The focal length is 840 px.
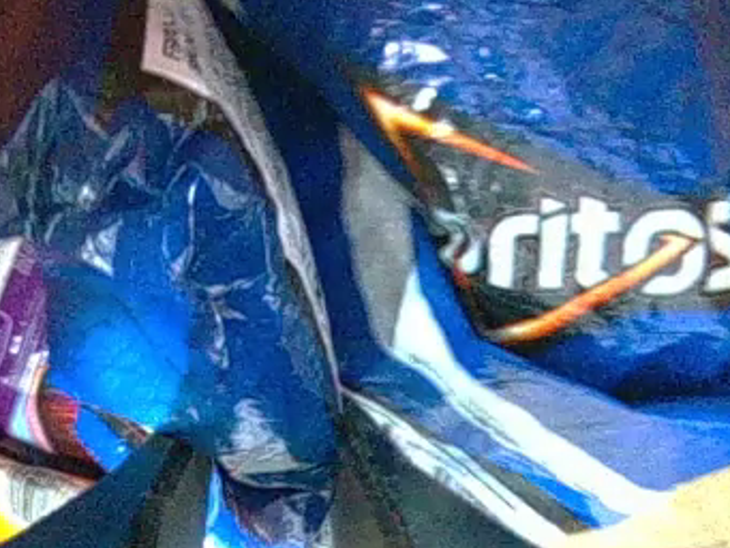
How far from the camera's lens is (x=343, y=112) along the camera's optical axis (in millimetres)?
131

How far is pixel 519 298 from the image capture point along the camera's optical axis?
129 millimetres

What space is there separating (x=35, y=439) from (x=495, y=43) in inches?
6.47

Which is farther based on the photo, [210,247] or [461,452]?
[461,452]

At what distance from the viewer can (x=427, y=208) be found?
12.8 centimetres

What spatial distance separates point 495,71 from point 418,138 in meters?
0.014

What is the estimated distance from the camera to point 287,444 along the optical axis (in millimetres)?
122

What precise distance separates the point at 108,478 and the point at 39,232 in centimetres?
4.1

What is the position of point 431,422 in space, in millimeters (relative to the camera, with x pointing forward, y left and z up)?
(133, -10, -23)

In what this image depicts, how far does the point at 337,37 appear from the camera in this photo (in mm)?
125

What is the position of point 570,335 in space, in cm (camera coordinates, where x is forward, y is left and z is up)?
(12.9, -3.0, -0.9)

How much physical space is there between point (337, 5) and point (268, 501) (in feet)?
0.248

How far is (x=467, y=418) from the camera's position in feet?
0.427

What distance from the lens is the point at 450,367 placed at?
5.01 inches

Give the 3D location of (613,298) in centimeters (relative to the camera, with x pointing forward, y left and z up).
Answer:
(12.8, -3.6, -0.4)

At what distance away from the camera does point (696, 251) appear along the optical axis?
127 millimetres

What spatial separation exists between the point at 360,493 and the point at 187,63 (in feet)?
0.210

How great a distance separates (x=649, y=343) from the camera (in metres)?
0.129
